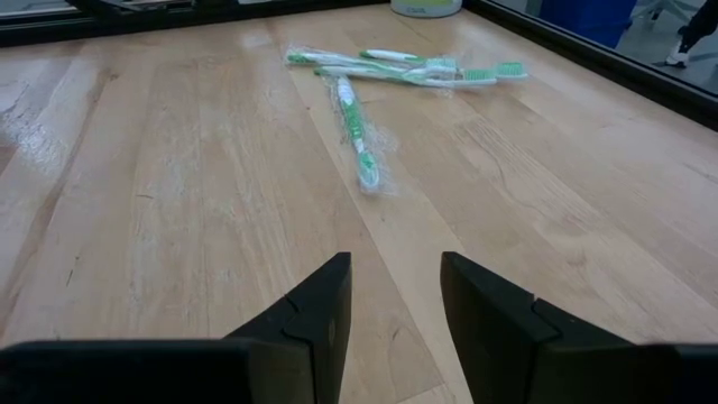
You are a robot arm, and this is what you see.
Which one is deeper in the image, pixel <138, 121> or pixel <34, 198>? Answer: Pixel <138, 121>.
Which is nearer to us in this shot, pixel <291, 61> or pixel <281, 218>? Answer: Pixel <281, 218>.
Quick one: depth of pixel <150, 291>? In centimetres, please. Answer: 19.0 cm.
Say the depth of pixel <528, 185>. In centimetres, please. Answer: 24.6 cm.
